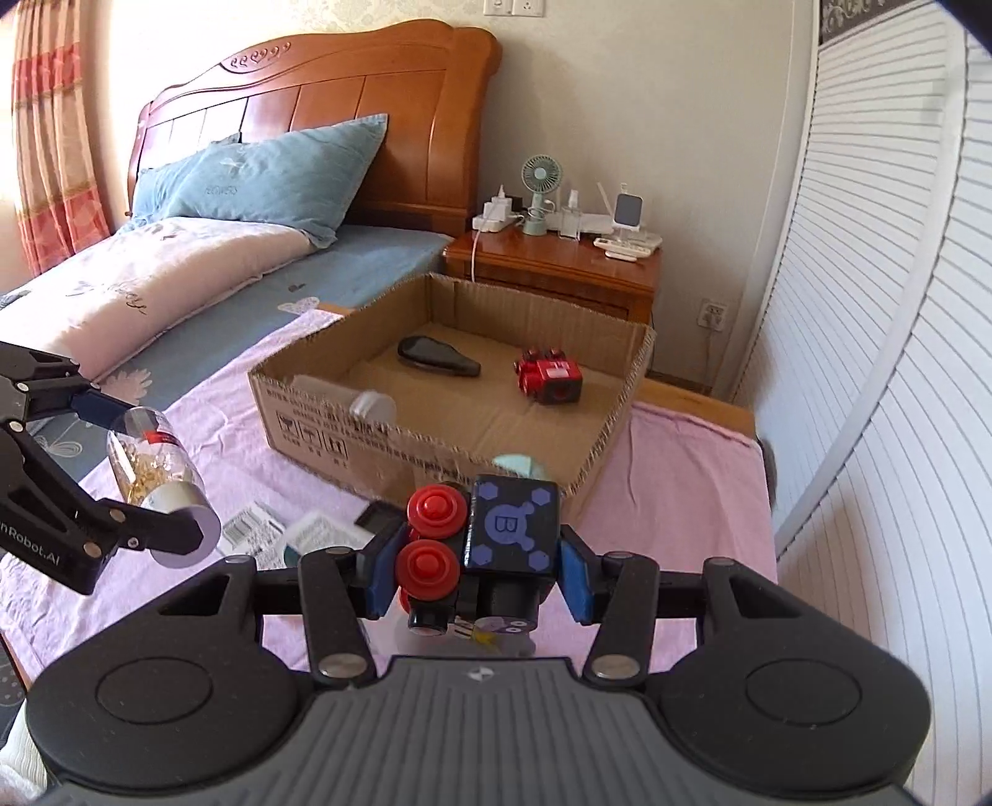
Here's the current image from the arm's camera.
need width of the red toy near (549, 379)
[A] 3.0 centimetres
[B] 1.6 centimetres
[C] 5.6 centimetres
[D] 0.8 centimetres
C
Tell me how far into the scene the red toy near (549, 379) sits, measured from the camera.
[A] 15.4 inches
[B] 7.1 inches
A
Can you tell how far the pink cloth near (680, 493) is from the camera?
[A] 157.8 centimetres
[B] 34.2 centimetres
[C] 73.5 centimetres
B
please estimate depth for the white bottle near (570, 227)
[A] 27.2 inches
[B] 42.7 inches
B
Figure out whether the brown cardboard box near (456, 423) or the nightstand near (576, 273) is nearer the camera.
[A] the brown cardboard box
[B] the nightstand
A
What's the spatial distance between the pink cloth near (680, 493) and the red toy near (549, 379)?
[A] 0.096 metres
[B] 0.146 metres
B
